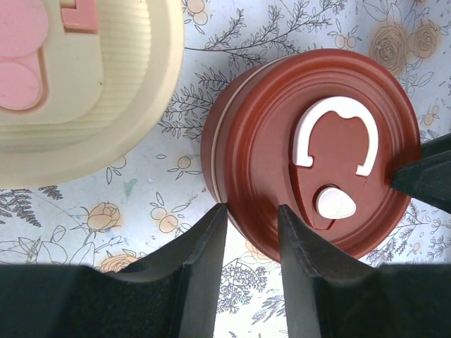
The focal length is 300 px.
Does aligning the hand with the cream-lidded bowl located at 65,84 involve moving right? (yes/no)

no

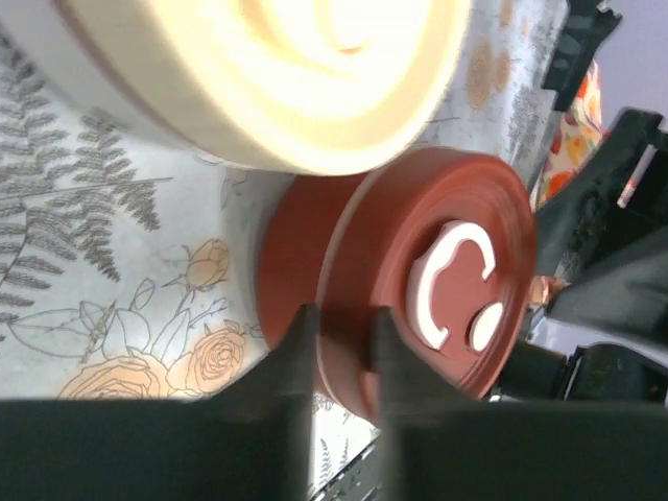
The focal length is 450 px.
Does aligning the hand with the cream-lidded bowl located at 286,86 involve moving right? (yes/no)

no

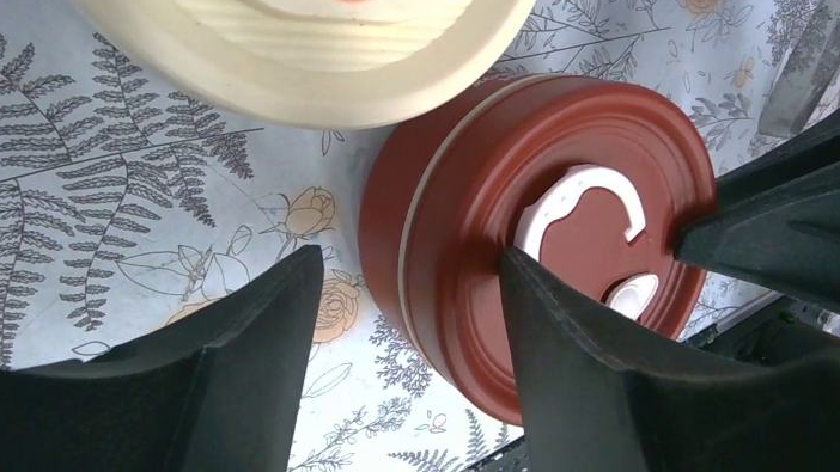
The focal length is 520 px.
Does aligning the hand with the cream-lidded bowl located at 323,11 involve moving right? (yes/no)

no

